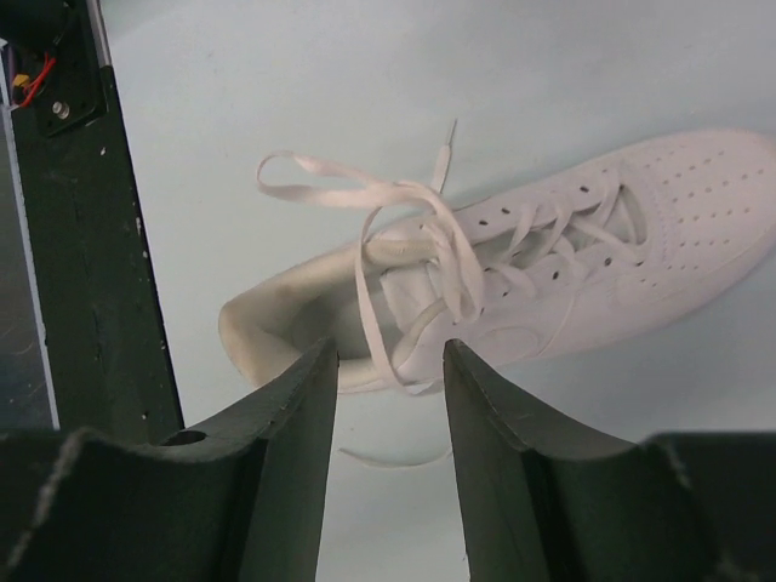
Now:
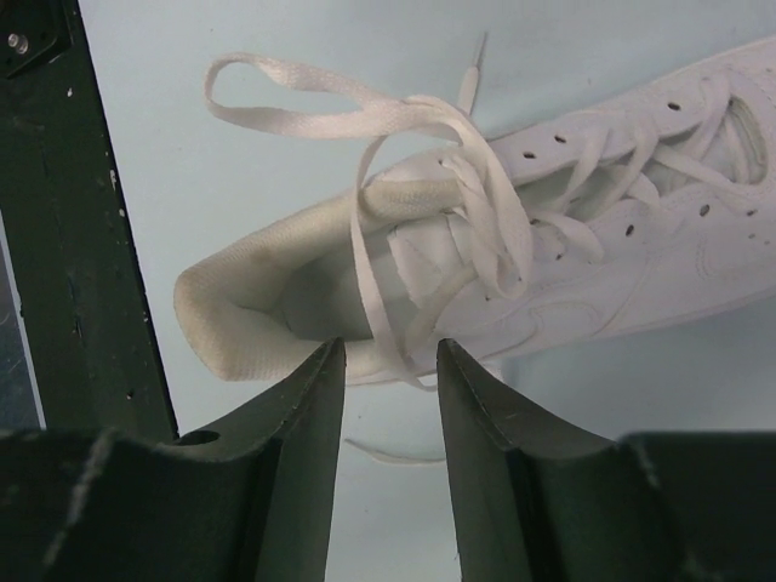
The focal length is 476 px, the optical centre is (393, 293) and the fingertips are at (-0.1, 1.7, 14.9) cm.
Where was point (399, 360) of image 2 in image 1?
[390, 371]
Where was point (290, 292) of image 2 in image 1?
[299, 322]
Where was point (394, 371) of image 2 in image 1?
[386, 381]
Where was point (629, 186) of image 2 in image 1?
[553, 244]
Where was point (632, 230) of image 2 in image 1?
[557, 276]
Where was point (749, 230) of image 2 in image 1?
[640, 276]
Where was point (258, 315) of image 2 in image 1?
[277, 339]
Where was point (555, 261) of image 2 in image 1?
[502, 297]
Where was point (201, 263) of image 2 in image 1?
[240, 296]
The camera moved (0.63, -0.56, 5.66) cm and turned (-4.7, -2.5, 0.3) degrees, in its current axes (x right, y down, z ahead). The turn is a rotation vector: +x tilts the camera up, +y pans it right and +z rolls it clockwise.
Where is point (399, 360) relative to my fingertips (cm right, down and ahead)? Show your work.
Match in image 1: (390, 371)
Lens distortion: small
Corrected for the turn = (390, 371) rotated by (4.7, 2.5, -0.3) degrees = (411, 331)
Parallax in y = 331 - 360 = -29 px
Pixels from centre = 331 - 293 = 38 px
Depth = (focal length · move down - pixels from centre · move ahead) / parallax = (476 · (-0.56) - 38 · 5.66) / (-29) = (-266.56 - 215.08) / (-29) = -481.64 / (-29) = 16.6 cm
Right of the camera = (x - centre x) · depth / focal length = (399 - 393) · 16.6 / 476 = 0.2 cm
Down from the camera = (y - centre y) · depth / focal length = (360 - 293) · 16.6 / 476 = 2.3 cm
Offset = (right, down, depth) - fingertips = (0.2, 2.3, 16.6) - (-0.1, 1.7, 14.9) = (0.3, 0.6, 1.7) cm
Would closing now pinch that exact spot? maybe
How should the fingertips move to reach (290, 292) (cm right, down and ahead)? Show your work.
Match in image 1: (299, 322)
Lens distortion: small
Corrected for the turn = (299, 322) rotated by (4.7, 2.5, -0.3) degrees = (321, 283)
Parallax in x = 321 - 290 = 31 px
Pixels from centre = 321 - 393 = -72 px
Depth = (focal length · move right - pixels from centre · move ahead) / parallax = (476 · 0.63 - (-72) · 5.66) / 31 = (299.88 - (-407.52)) / 31 = 707.4 / 31 = 22.8 cm
Right of the camera = (x - centre x) · depth / focal length = (290 - 393) · 22.8 / 476 = -4.9 cm
Down from the camera = (y - centre y) · depth / focal length = (292 - 293) · 22.8 / 476 = 0.0 cm
Offset = (right, down, depth) - fingertips = (-4.9, 0.0, 22.8) - (-0.1, 1.7, 14.9) = (-4.8, -1.7, 7.9) cm
Would closing now pinch that exact spot? no
